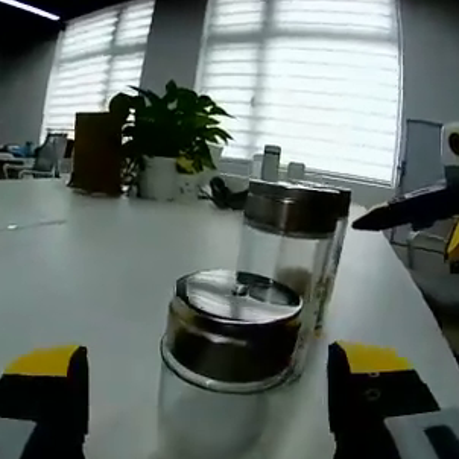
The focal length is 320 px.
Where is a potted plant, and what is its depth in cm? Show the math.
Location: (172, 131)
Edge pixels: (124, 150), (220, 126)
Size in the image = √((220 − 124)² + (150 − 126)²) = 99 px
Physical size ≈ 29.8 cm
Distance = focal length × physical size ÷ size in the image = 320 × 29.8 ÷ 99 = 96.3 cm
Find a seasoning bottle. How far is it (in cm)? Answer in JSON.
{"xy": [228, 341], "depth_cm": 8.2}
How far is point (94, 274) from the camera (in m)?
0.313
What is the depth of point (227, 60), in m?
2.567
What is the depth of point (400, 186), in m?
1.773
